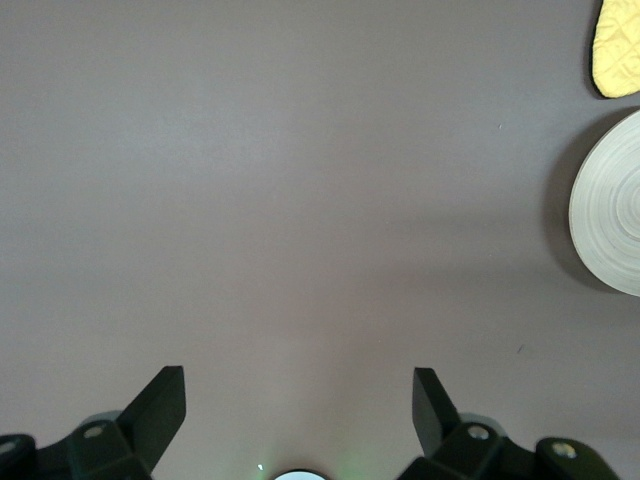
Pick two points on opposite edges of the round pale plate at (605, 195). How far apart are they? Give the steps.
Actual size ≈ 22.9 cm
Edge pixels: (604, 135), (604, 282)
Size in the image = 282 - 135 = 147 px
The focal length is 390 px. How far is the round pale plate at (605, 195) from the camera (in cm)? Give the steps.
Depth = focal length × actual size / size in the image = 390 × 22.9 / 147 = 60.8 cm
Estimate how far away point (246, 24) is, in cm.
57.8
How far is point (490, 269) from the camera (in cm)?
64.2
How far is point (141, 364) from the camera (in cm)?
68.6
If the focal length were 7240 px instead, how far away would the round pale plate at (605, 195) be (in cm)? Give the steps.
Depth = focal length × actual size / size in the image = 7240 × 22.9 / 147 = 1127.9 cm
